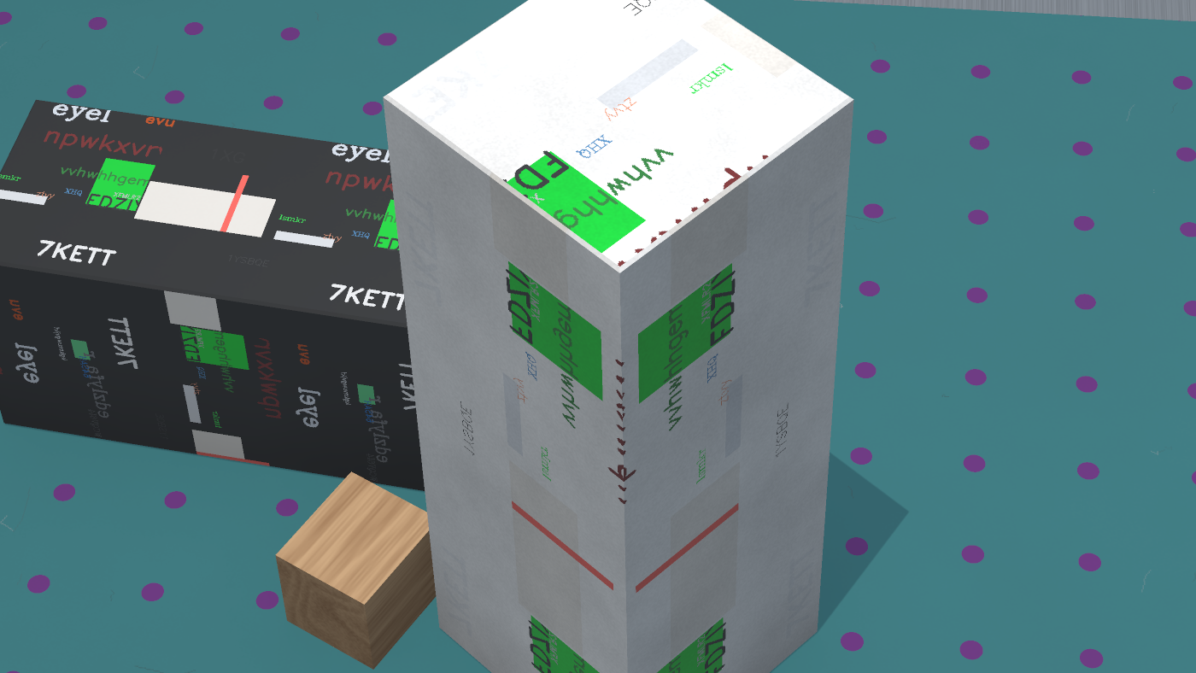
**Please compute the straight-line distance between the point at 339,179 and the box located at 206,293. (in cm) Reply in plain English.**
It's about 5 cm.

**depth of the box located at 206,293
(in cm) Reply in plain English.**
That's 78 cm.

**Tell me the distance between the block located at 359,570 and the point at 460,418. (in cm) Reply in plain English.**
About 8 cm, straight-line.

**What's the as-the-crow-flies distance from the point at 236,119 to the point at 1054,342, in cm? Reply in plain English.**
28 cm

